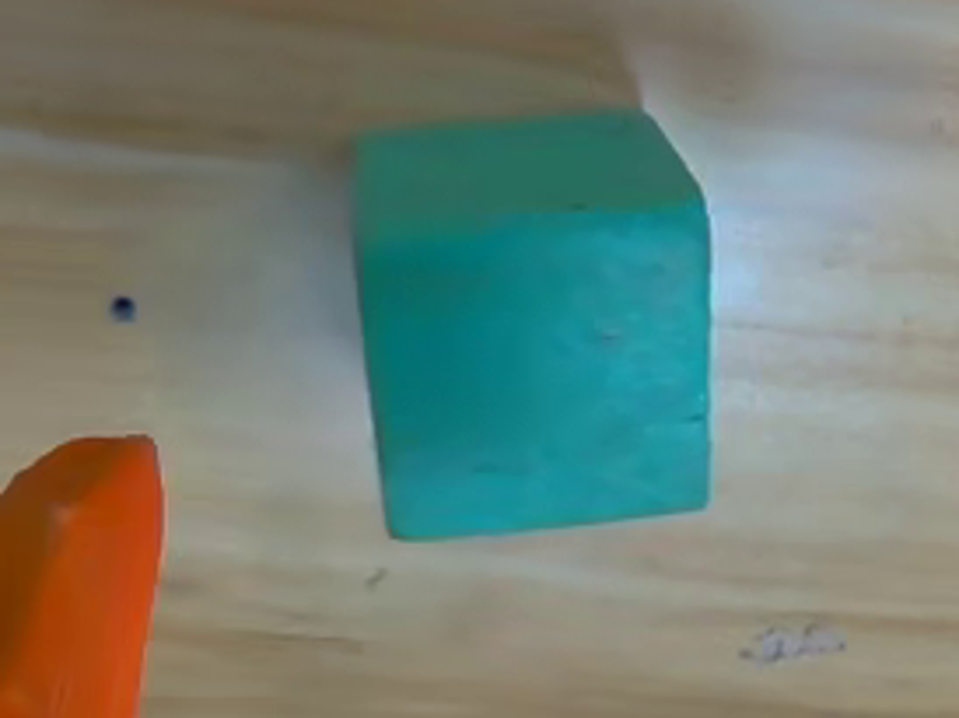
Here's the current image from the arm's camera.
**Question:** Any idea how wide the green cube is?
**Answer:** 3.9 cm

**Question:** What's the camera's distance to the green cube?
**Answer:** 15.4 cm

